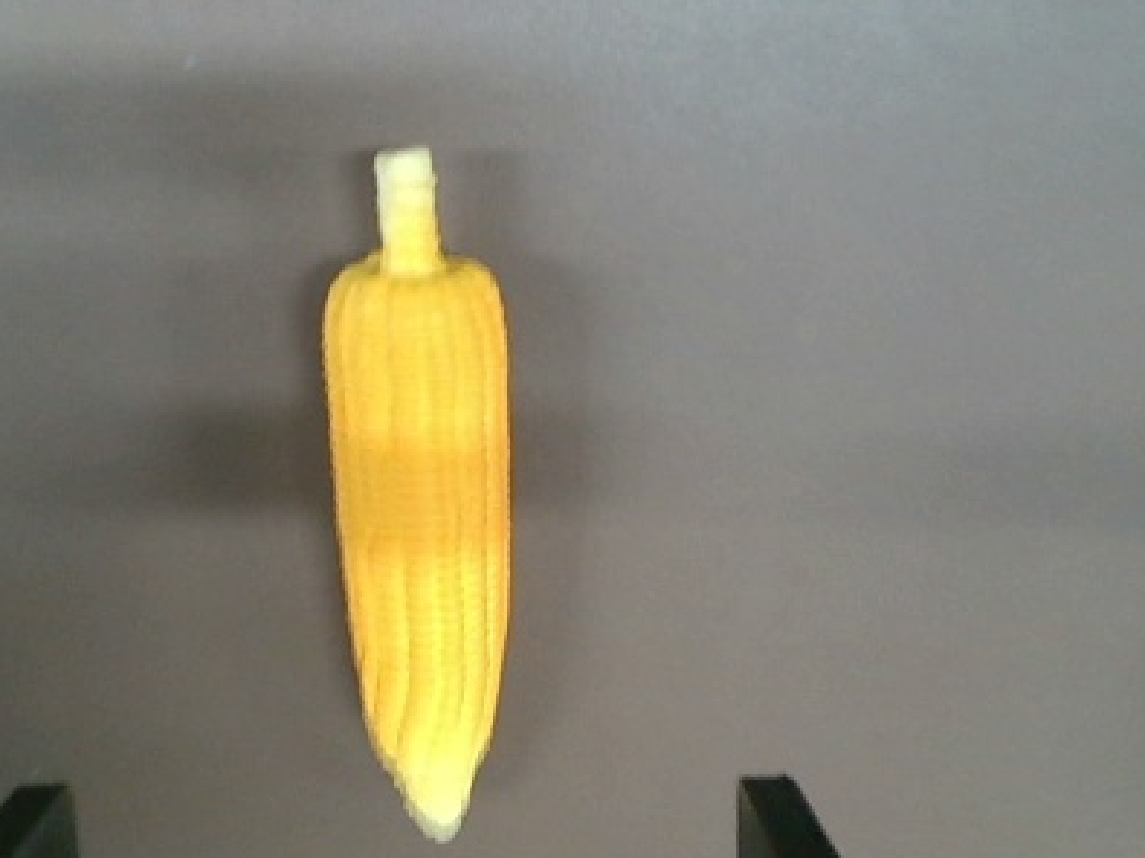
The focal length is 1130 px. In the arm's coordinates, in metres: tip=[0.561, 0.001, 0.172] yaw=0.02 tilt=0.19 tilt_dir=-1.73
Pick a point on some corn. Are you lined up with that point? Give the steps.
Corn: pixel (415, 357)
Where the gripper would land: (455, 458)
Offset right in the image ≈ -0.010 m
Offset up in the image ≈ 0.027 m
Image right, in the arm's axes = (cos(yaw), sin(yaw)) = (cos(0.02), sin(0.02)) = (1.000, 0.020)
Image up, in the arm's axes = (-sin(yaw), cos(yaw)) = (-0.020, 1.000)
Move = offset right × image right + offset up × image up = -0.010 × (1.000, 0.020) + 0.027 × (-0.020, 1.000) = (-0.011, 0.027) m
Goal = tip + move = (0.561, 0.001) + (-0.011, 0.027) = (0.550, 0.028) m
Length of the move = √((-0.011)² + 0.027²) = 0.029 m
Lined up (within 0.02 m)? 0.029 ≥ 0.02, so no
